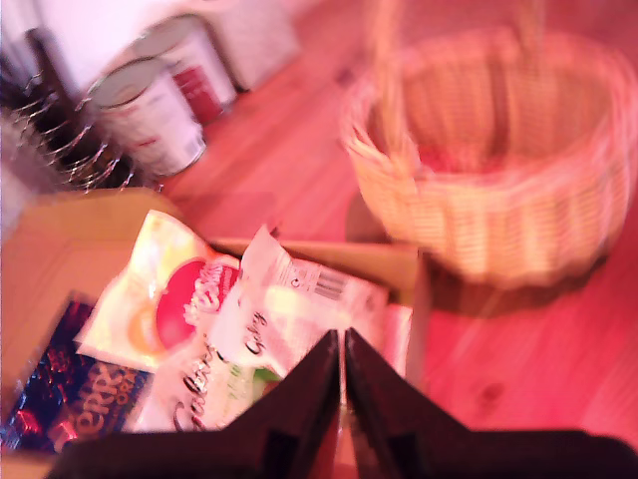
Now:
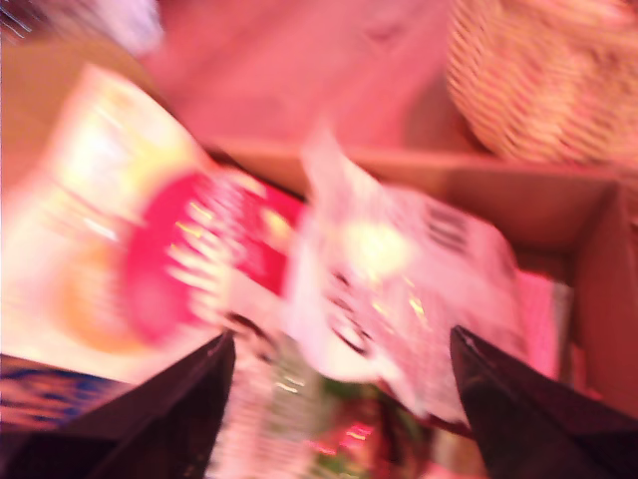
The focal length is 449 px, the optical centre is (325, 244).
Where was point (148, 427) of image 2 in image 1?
on the gripper
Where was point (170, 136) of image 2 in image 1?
[184, 240]
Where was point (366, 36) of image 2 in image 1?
[335, 145]
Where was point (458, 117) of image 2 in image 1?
hidden
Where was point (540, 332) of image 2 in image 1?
[398, 348]
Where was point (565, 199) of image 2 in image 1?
[402, 267]
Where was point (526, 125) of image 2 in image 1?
[388, 221]
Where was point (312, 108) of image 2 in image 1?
[293, 200]
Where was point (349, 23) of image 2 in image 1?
[326, 135]
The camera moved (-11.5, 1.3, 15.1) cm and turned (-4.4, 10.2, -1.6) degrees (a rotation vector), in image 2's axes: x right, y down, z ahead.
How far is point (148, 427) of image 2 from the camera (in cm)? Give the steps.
In image 1: it moves with the camera, so can't triangulate
Depth ≈ 8.4 cm
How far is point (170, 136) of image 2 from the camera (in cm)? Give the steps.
In image 1: (184, 240)
Lens distortion: small
With the camera's turn undone = (184, 240) rotated by (4.4, -10.2, 1.6) degrees = (90, 198)
Disparity in x = 90 - 170 = -80 px
Pixels from centre = 90 - 325 = -235 px
Depth = (focal length * move right - pixels from centre * move ahead) / disparity = (449 * (-11.5) - (-235) * 15.1) / (-80) = (-5163.5 - (-3548.5)) / (-80) = -1615 / (-80) = 20.2 cm
